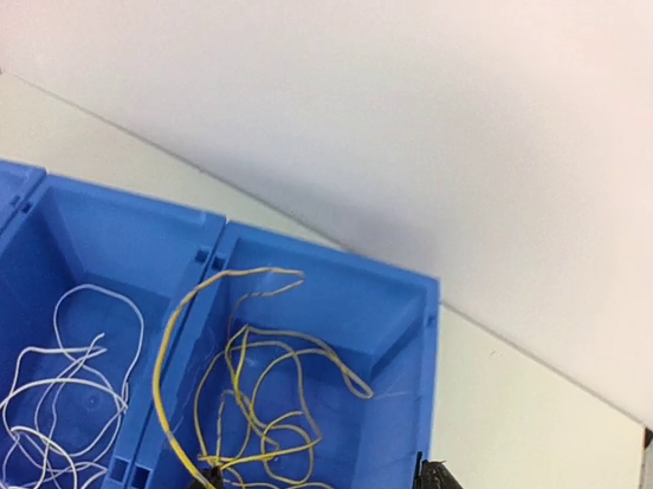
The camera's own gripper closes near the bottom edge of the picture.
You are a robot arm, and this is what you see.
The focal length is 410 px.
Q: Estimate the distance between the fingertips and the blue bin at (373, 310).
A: 8.2 inches in a straight line.
